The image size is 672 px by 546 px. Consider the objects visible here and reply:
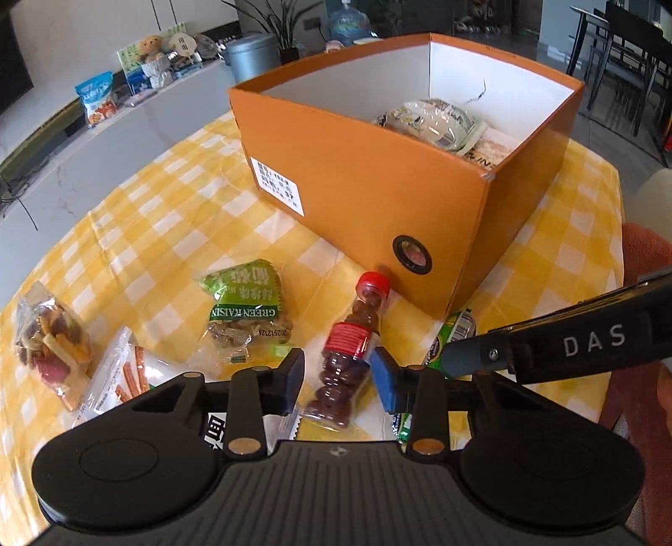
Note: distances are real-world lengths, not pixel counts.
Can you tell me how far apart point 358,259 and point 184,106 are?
1.453 m

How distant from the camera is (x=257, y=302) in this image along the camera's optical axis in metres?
0.184

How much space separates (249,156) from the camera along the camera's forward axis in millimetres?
243

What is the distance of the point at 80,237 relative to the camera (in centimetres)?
29.8

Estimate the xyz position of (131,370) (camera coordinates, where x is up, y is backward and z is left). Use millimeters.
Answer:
(-53, -153, 123)

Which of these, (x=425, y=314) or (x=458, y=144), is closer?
(x=425, y=314)

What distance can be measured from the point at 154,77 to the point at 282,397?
1632 mm

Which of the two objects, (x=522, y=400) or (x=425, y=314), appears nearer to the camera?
(x=522, y=400)

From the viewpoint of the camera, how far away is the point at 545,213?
23.5 cm

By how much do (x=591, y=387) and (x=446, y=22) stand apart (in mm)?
3514

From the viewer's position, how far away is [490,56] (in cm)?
26.7

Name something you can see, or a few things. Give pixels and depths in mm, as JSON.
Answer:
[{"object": "orange cardboard box", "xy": [357, 189], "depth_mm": 166}, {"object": "green raisin packet", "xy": [246, 311], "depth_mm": 179}, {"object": "grey tin", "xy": [254, 57], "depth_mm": 1117}, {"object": "yellow checked tablecloth", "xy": [168, 210], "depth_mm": 292}, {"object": "white counter", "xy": [126, 126], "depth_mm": 1009}, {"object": "teddy bear", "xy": [151, 48], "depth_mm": 981}]

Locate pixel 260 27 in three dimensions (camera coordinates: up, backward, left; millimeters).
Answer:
(1518, -1377, 458)

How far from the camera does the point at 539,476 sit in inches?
1.66

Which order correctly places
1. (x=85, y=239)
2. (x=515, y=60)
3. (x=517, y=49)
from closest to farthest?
(x=515, y=60) → (x=85, y=239) → (x=517, y=49)

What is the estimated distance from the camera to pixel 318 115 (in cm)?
14.6

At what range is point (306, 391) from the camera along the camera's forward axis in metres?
0.171

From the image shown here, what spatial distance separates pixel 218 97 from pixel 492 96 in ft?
4.687
